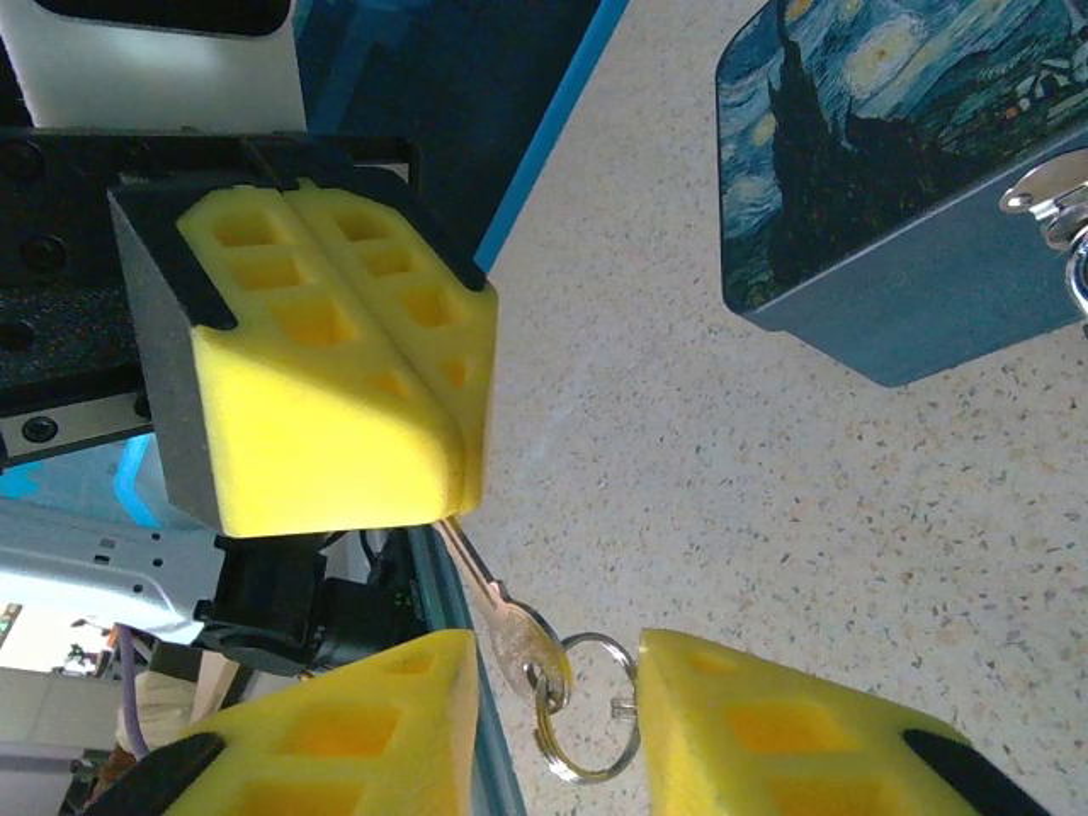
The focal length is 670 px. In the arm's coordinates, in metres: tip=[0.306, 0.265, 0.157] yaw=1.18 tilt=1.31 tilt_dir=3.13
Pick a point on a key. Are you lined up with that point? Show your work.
Key: at (504, 634)
Going straight down, the gripper lands at: (556, 662)
Error right in the image ≈ -0.006 m
Error up in the image ≈ 0.005 m
Image right, in the arm's axes = (cos(yaw), sin(yaw)) = (cos(1.18), sin(1.18)) = (0.381, 0.925)
Image up, in the arm's axes = (-sin(yaw), cos(yaw)) = (-0.925, 0.381)
Move = error right · image right + error up · image up = -0.006 · (0.381, 0.925) + 0.005 · (-0.925, 0.381) = (-0.007, -0.004) m
New position = tip + move = (0.306, 0.265) + (-0.007, -0.004) = (0.299, 0.261) m
Length of the move = √((-0.007)² + (-0.004)²) = 0.008 m
Lined up (within 0.02 m)? 0.008 < 0.02, so yes
